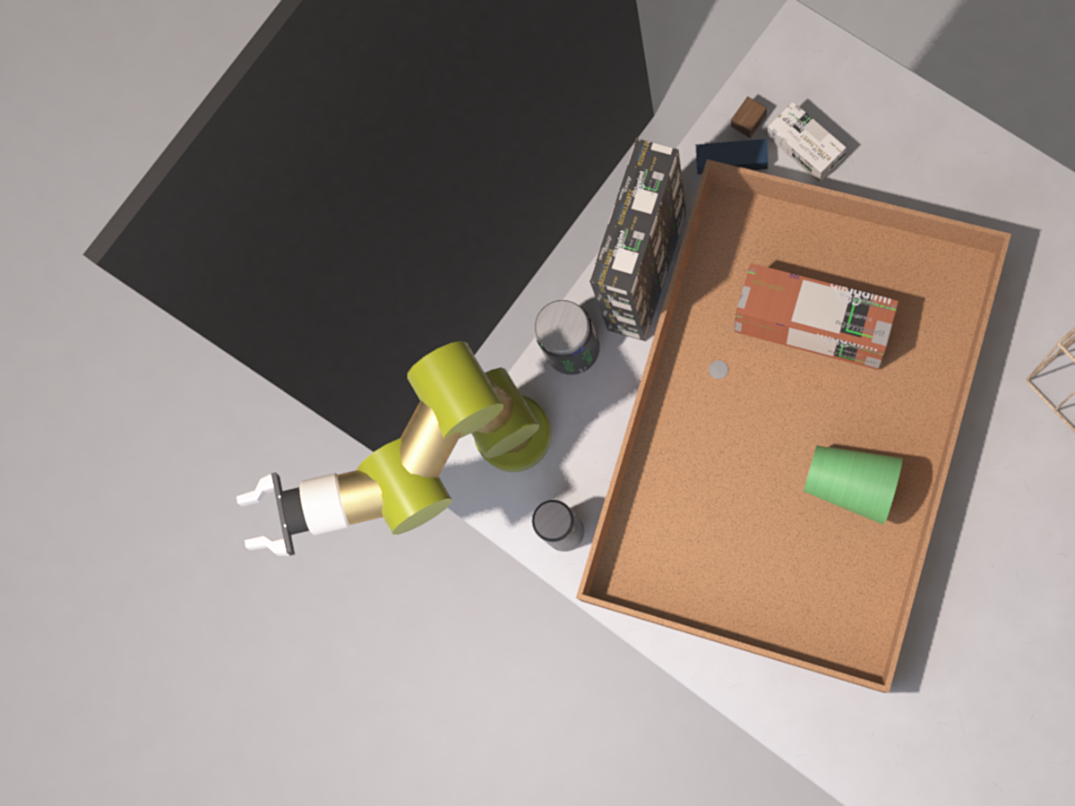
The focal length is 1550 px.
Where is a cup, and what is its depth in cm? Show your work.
Position in the image: (855, 481)
Edge pixels: (809, 468), (894, 491)
Apparent span = sqrt((894 - 809)^2 + (491 - 468)^2) = 88 px
True span: about 10.7 cm
Distance from the camera = focal length * true span / apparent span = 1550 * 10.7 / 88 = 188.5 cm
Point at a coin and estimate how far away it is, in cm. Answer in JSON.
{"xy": [718, 369], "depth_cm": 205.4}
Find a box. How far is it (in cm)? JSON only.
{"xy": [640, 240], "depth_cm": 184.2}
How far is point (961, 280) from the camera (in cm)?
203.6
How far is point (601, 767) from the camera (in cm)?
287.4
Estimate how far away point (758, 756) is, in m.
2.841
